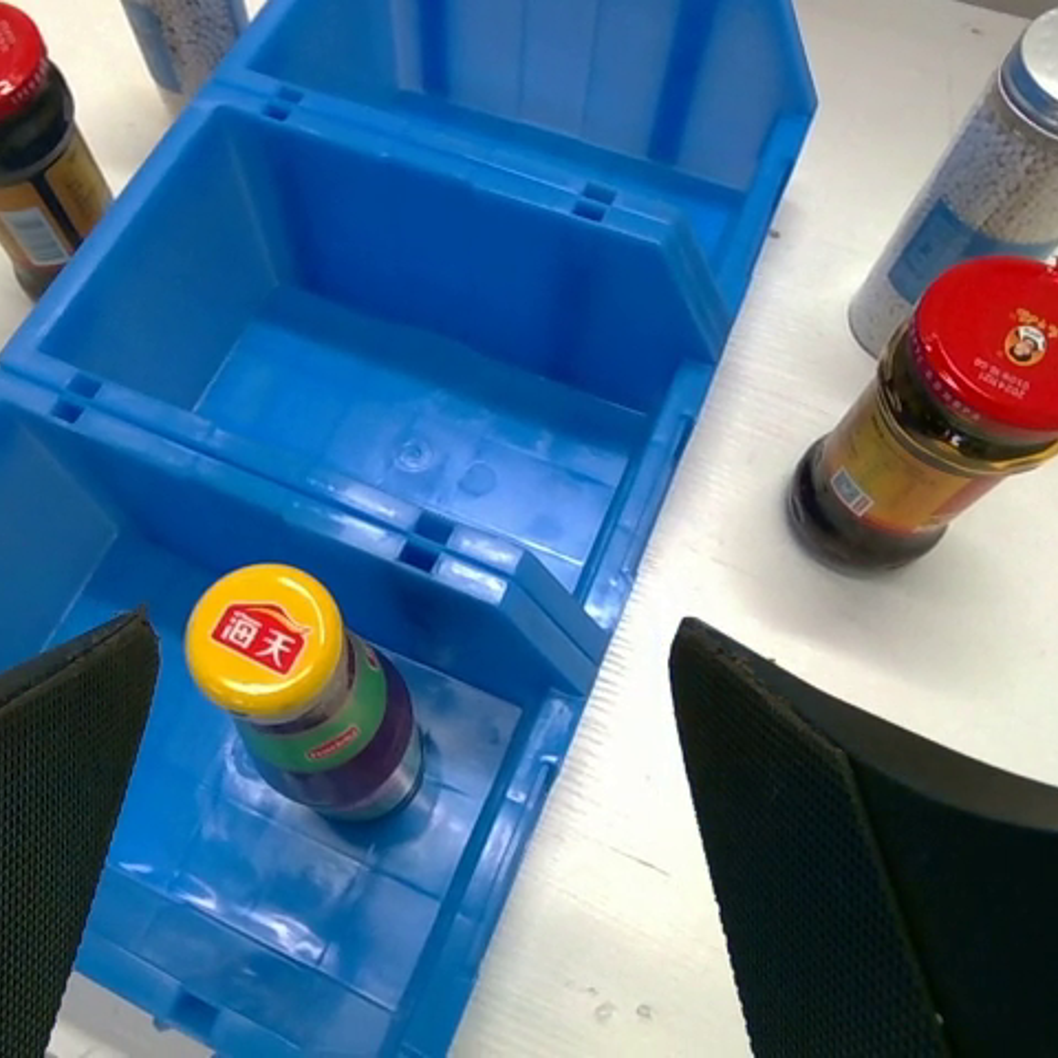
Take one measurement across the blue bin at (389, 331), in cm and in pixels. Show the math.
Real size ~ 24.3 cm
Opposite edges: (18, 334), (632, 578)
Apparent size = sqrt((632 - 18)**2 + (578 - 334)**2) = 661 px
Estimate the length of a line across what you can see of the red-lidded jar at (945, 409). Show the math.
Real size ~ 5.8 cm
Opposite edges: (893, 339), (997, 479)
Apparent size = sqrt((997 - 893)**2 + (479 - 339)**2) = 174 px
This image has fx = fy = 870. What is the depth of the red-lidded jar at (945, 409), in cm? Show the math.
Distance = focal length * real size / apparent size = 870 * 5.8 / 174 = 29.0 cm
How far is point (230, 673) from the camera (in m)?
0.177
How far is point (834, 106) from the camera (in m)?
0.488
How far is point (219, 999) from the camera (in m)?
0.231
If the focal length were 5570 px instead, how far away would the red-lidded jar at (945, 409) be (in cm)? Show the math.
Distance = focal length * real size / apparent size = 5570 * 5.8 / 174 = 185.7 cm
